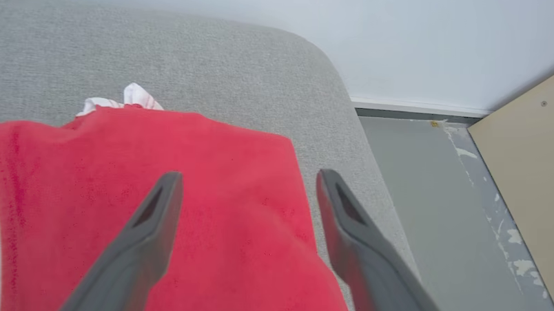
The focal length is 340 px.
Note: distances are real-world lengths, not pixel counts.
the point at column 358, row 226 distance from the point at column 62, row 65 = 0.265 meters
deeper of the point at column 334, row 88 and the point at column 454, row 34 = the point at column 454, row 34
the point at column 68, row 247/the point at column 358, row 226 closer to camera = the point at column 358, row 226
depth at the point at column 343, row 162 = 0.341 meters
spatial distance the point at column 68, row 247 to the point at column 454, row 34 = 0.750 meters
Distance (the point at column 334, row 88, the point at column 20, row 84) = 0.317 meters
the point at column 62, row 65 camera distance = 0.251 meters
